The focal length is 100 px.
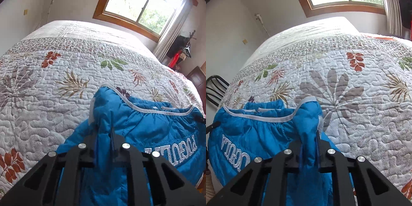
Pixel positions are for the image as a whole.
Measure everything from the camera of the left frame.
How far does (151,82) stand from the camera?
36.0 cm

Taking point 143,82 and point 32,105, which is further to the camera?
point 143,82

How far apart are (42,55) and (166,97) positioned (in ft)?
1.663

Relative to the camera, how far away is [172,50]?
161.2 cm

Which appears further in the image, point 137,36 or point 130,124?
point 137,36

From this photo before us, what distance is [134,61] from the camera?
422 mm

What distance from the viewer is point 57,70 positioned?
249 mm

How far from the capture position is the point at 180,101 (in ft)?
1.237

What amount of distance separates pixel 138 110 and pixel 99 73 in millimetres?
169

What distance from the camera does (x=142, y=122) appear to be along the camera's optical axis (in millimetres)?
178

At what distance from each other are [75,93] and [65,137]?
0.106 m

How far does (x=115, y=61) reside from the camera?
0.367 metres

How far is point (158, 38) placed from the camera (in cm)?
155.0

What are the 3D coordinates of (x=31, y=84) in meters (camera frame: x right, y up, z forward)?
(-0.184, 0.049, 0.200)

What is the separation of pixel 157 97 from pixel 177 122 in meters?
0.122

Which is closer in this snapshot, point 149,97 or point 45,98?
point 45,98

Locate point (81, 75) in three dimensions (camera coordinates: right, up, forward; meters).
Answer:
(-0.062, 0.079, 0.265)
